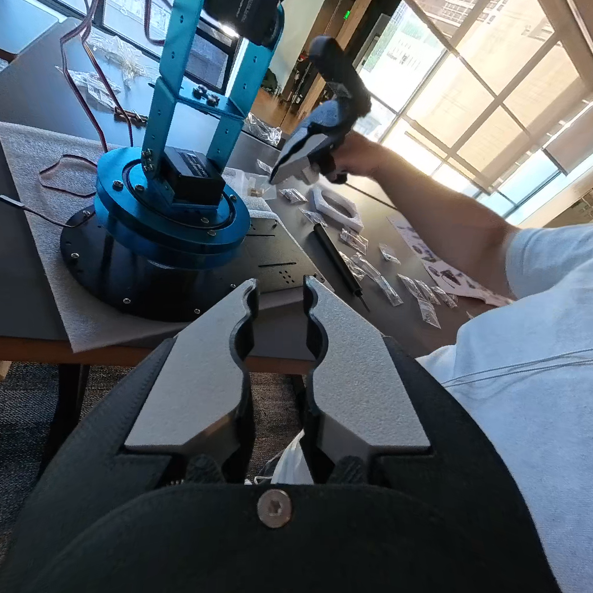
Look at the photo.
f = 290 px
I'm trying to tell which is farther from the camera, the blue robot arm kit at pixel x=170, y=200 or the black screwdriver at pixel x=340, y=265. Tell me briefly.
The black screwdriver sits farther back.
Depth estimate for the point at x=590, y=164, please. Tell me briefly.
Approximately 508.4 centimeters.
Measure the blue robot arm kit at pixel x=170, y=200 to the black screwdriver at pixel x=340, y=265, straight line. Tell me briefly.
Close to 30.0 centimeters.
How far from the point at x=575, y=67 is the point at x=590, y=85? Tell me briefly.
It comes to 42.1 centimeters.
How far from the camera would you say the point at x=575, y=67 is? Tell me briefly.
Somewhere near 396.2 centimeters.
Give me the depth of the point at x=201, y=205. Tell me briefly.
Around 23.3 centimeters.
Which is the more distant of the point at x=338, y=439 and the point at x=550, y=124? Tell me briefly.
My answer is the point at x=550, y=124.
